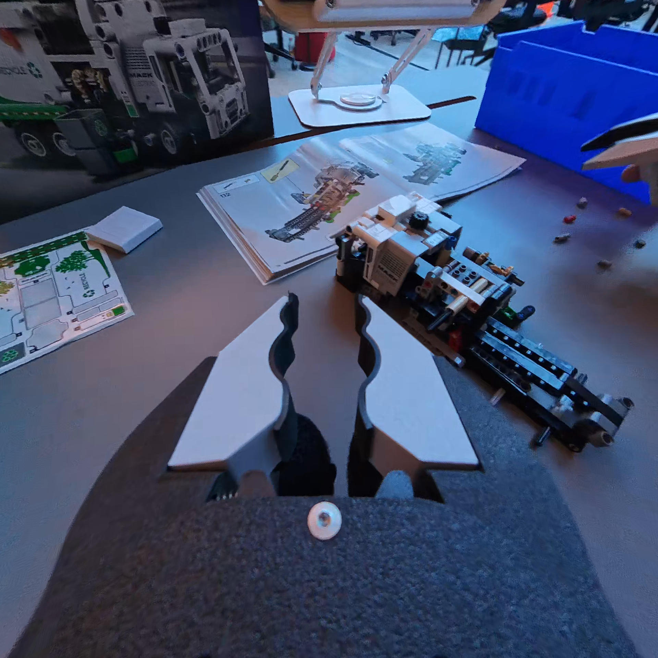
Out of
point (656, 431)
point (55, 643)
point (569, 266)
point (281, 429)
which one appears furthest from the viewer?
point (569, 266)

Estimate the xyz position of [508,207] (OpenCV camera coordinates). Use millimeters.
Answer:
(208, -141, 320)

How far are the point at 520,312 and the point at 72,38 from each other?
44.6 cm

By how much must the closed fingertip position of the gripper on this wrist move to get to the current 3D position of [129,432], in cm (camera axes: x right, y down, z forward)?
(-12.6, 7.9, 2.1)

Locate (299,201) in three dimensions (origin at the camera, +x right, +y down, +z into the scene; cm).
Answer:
(-3.3, -14.3, 31.1)

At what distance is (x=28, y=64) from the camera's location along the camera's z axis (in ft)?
0.775

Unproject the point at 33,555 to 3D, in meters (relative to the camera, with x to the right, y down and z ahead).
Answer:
(-0.149, 0.114, 0.139)

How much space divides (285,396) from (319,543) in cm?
3.8

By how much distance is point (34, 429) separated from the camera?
6.81 inches

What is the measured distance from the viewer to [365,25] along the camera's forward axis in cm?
34.2

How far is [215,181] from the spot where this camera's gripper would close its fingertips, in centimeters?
28.7

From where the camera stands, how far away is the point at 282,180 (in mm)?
334

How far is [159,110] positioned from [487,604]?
44.7 cm

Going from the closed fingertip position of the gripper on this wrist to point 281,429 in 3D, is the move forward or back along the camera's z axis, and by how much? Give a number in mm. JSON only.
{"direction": "back", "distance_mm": 82}

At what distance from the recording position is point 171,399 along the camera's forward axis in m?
0.078

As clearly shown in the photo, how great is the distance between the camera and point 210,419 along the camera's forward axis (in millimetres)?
73

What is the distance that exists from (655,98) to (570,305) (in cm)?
25.4

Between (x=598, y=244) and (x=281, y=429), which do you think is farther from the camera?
(x=598, y=244)

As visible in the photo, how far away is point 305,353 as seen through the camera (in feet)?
0.680

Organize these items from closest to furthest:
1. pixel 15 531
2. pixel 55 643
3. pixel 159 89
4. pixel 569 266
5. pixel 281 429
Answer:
1. pixel 55 643
2. pixel 281 429
3. pixel 15 531
4. pixel 569 266
5. pixel 159 89

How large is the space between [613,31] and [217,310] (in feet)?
2.249

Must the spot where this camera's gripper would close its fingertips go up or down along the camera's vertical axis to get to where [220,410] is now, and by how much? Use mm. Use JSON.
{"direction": "down", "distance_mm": 37}

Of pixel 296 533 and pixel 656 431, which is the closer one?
pixel 296 533

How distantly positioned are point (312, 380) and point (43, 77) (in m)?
0.359

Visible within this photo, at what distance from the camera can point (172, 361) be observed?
202 millimetres

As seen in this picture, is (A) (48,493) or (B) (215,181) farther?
(B) (215,181)

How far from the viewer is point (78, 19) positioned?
23.8cm
